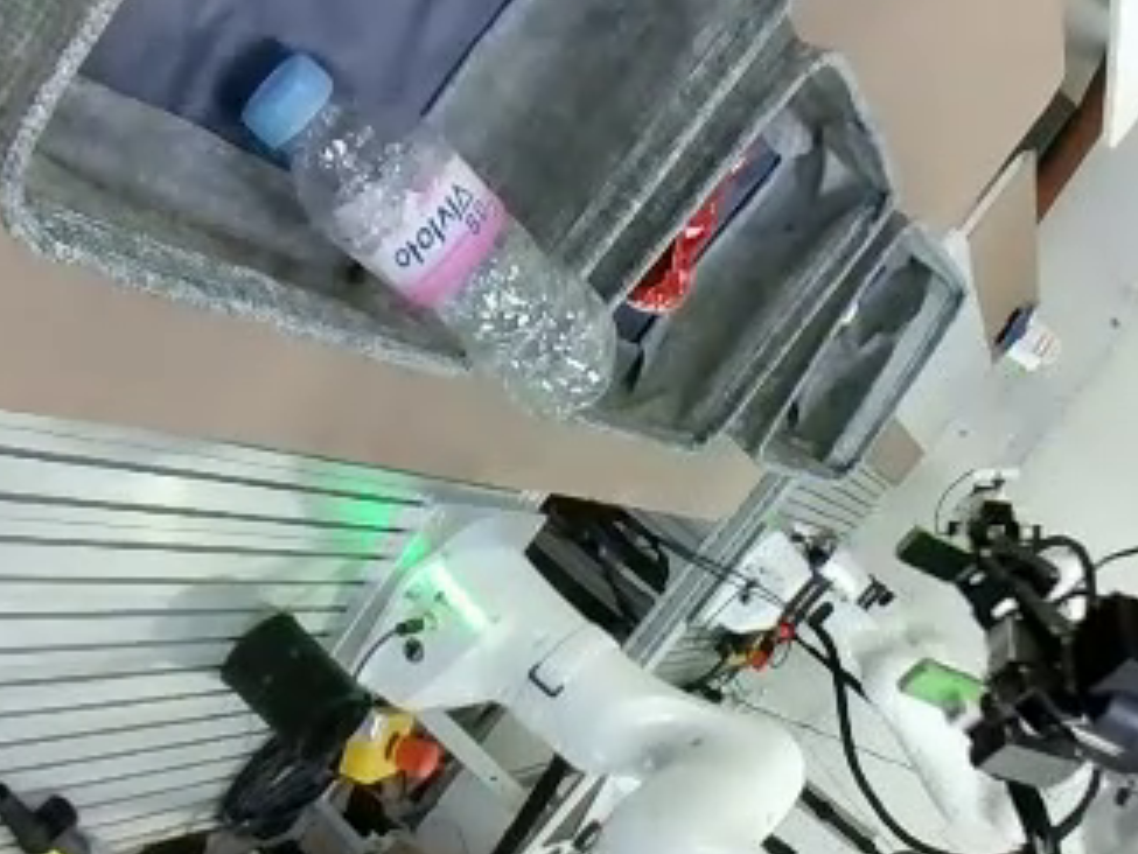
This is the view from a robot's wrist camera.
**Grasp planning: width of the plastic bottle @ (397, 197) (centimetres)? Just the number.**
4.9

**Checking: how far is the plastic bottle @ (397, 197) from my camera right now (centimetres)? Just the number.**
41.8

